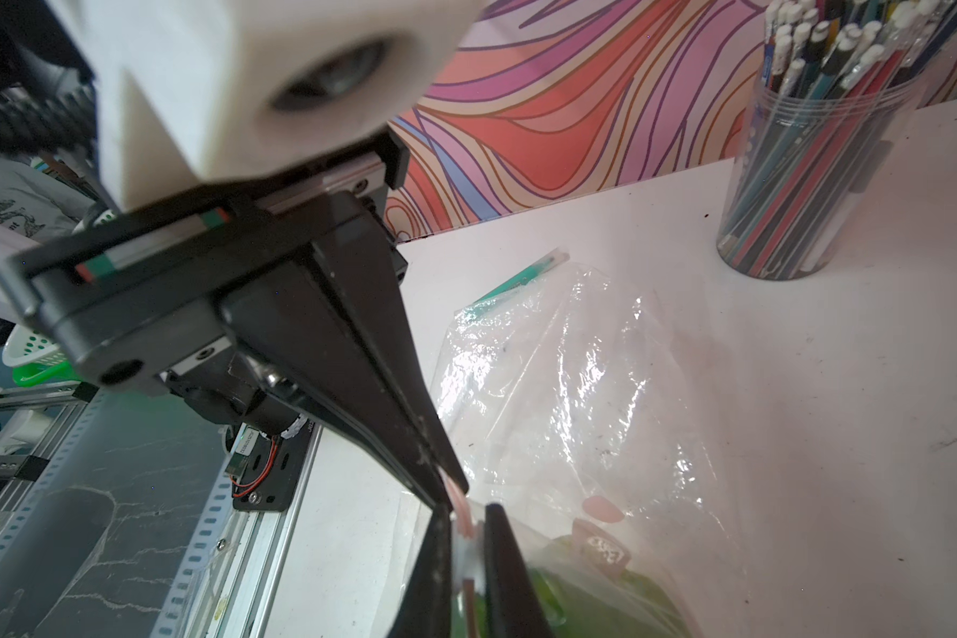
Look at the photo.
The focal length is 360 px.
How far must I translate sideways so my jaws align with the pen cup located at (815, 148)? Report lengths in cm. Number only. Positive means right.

23.0

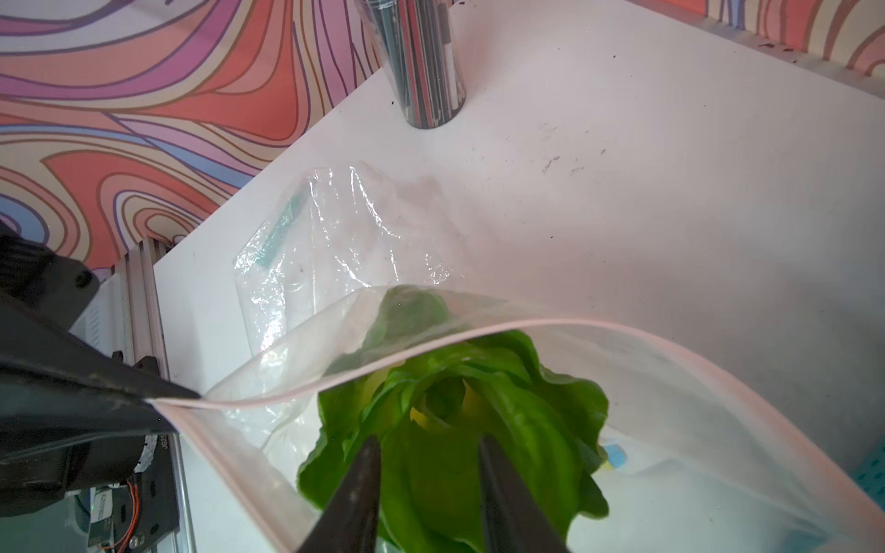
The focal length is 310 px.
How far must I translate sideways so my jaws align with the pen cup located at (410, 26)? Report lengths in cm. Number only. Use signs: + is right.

-1.9

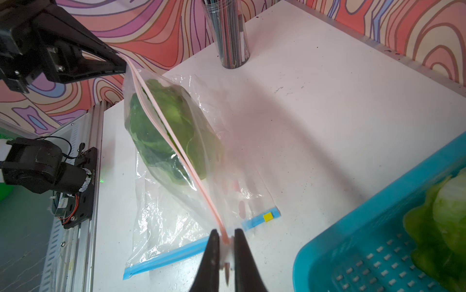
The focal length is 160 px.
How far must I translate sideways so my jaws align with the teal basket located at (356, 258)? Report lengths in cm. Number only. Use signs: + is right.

16.6

